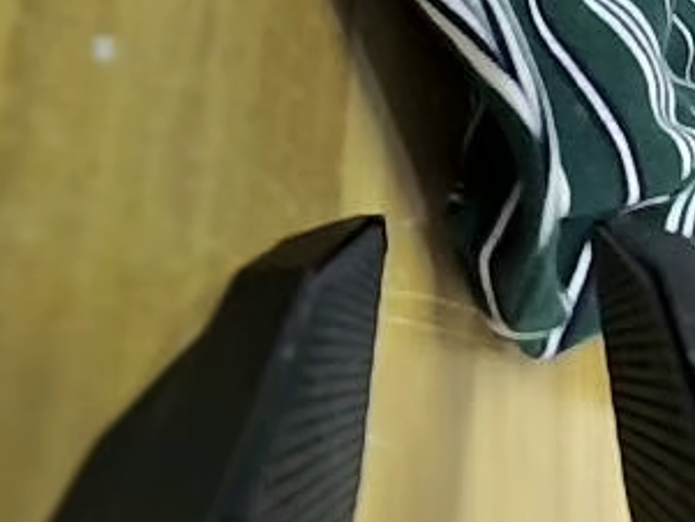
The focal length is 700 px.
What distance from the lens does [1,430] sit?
80 mm

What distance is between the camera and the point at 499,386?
165 mm

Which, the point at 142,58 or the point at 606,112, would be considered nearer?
the point at 142,58

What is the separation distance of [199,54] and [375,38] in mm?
40

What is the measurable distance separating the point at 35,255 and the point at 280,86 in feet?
0.16

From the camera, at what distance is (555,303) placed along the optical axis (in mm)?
147

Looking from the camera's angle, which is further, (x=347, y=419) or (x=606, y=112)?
(x=606, y=112)

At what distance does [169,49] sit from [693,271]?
0.08m

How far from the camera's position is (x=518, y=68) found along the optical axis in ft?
0.38

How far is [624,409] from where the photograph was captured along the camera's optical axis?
80 millimetres

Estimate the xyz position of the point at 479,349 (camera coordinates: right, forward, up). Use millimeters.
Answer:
(30, 157, -20)

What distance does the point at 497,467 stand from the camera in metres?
0.17

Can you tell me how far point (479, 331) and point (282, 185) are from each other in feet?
0.21

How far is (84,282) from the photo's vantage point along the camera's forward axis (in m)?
0.09

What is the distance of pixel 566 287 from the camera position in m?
0.15

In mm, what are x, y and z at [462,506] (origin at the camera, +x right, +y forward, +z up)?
(25, 157, -53)
